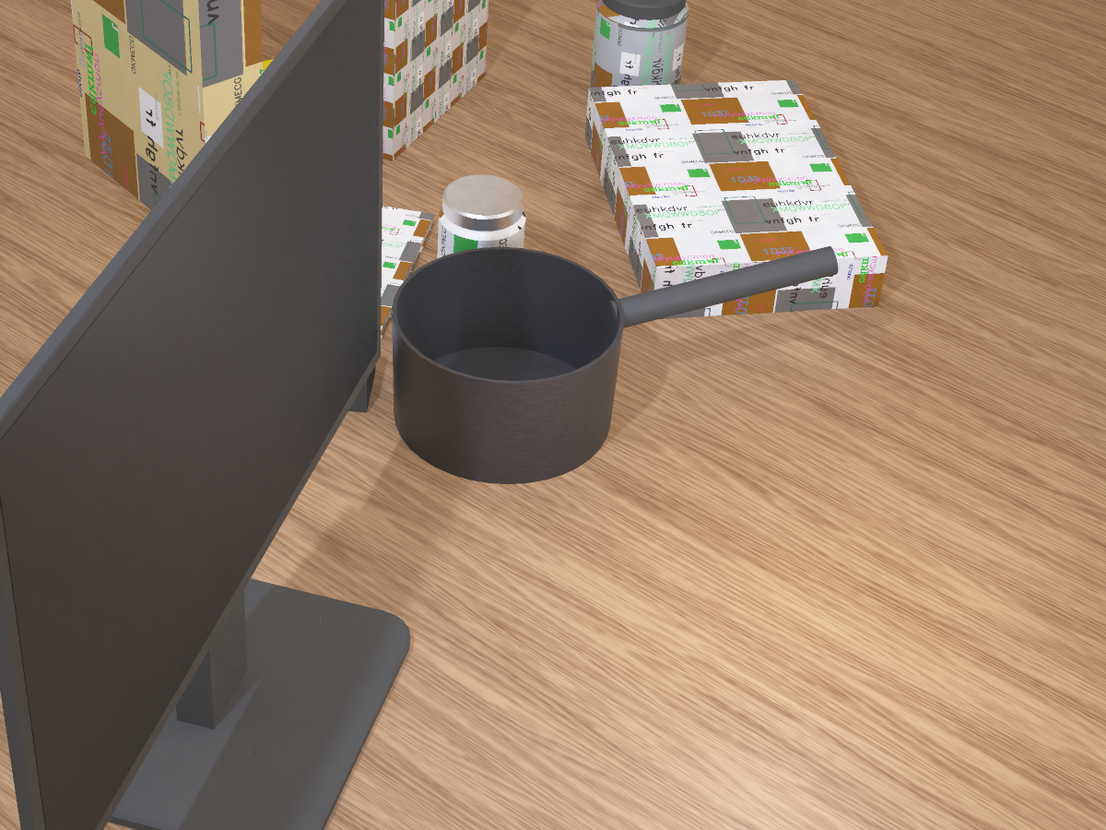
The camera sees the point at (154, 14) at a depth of 1.64 m.
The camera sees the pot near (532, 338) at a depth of 1.64 m.
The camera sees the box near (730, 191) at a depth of 1.76 m.
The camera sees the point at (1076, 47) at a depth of 2.11 m.
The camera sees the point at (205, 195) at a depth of 1.07 m.
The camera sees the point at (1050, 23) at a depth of 2.15 m.
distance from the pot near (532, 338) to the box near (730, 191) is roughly 0.24 m
